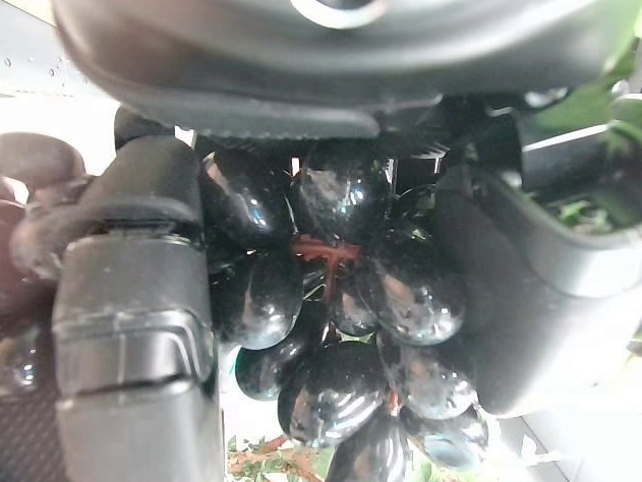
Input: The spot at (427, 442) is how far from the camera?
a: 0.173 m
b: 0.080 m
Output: b
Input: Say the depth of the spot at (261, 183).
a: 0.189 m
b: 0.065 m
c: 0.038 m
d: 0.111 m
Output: b
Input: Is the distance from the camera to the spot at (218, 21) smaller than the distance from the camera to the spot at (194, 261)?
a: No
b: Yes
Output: b
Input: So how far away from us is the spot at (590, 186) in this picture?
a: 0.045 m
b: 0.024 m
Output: a
